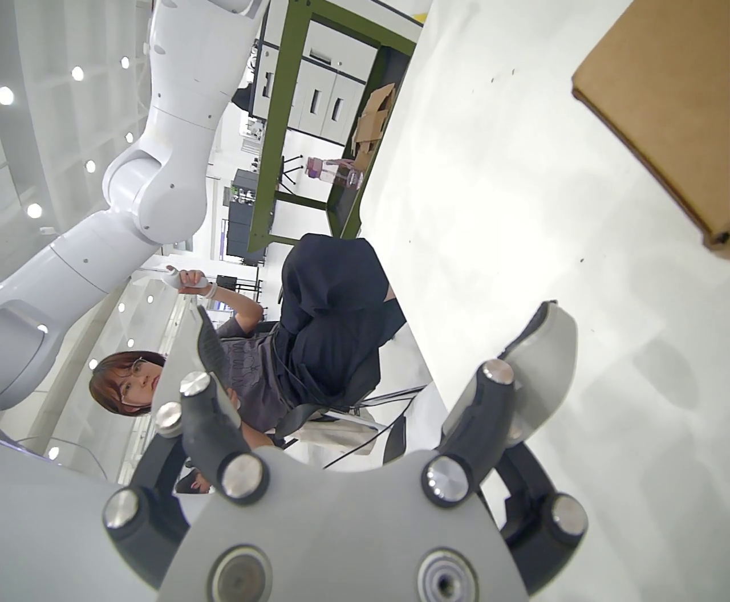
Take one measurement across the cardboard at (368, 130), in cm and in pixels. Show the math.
Physical size ≈ 25.2 cm
Endpoints: (356, 169), (383, 87)
Size in pixels = √((383 − 356)² + (169 − 87)²) = 86 px
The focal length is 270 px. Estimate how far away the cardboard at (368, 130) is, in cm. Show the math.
Depth = focal length × physical size ÷ size in pixels = 270 × 25.2 ÷ 86 = 79.1 cm
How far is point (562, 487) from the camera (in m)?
0.153
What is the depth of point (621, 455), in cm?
12.7
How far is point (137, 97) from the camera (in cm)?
504.3
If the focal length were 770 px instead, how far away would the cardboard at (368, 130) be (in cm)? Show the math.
Depth = focal length × physical size ÷ size in pixels = 770 × 25.2 ÷ 86 = 225.6 cm
